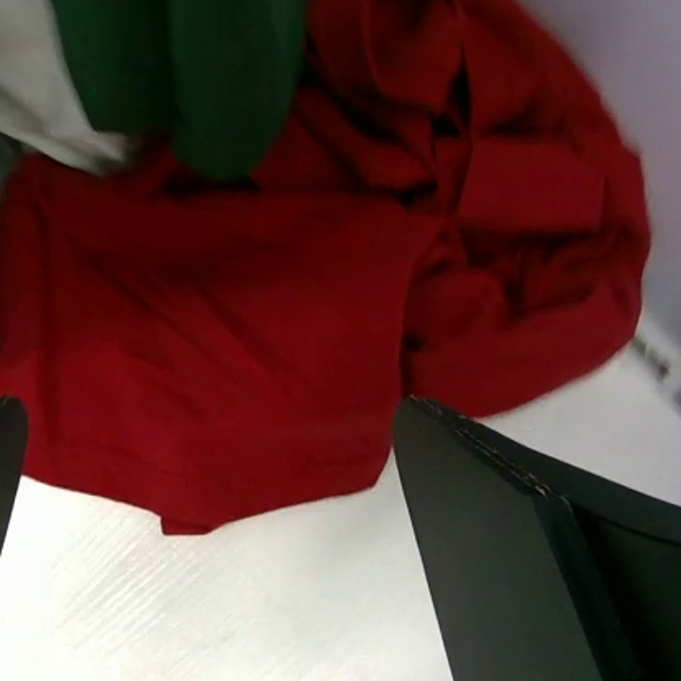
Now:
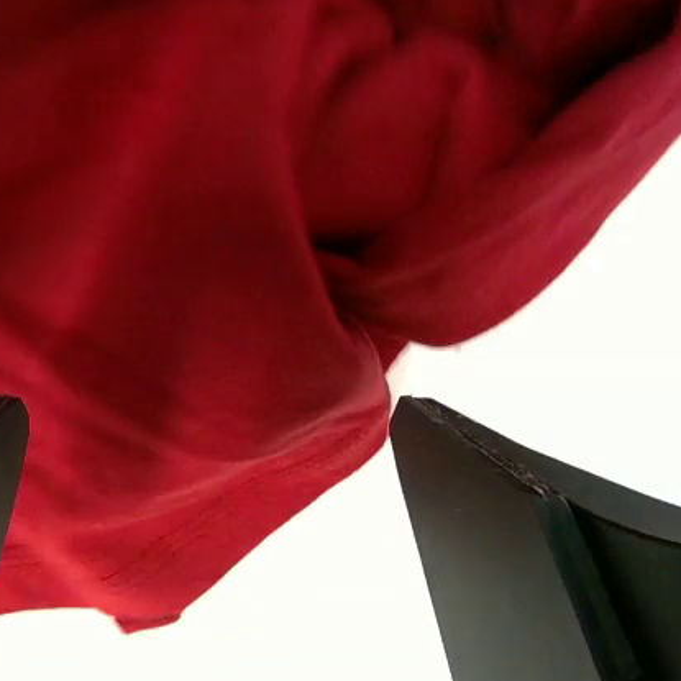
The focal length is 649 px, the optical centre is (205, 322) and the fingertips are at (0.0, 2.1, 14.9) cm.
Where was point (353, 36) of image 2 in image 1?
[450, 252]
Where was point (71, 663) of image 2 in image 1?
[114, 543]
